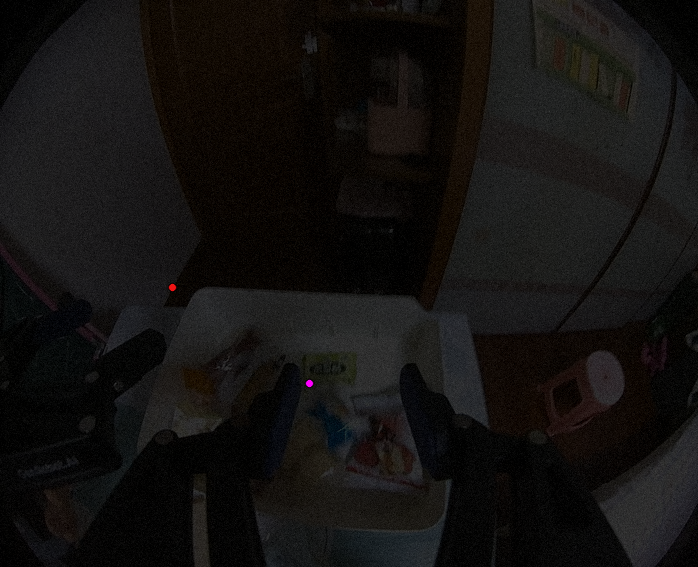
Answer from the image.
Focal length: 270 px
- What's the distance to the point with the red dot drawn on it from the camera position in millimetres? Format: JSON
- {"answer_mm": 1245}
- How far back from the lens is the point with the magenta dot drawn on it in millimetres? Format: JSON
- {"answer_mm": 316}
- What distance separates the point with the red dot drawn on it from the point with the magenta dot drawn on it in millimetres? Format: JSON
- {"answer_mm": 1330}
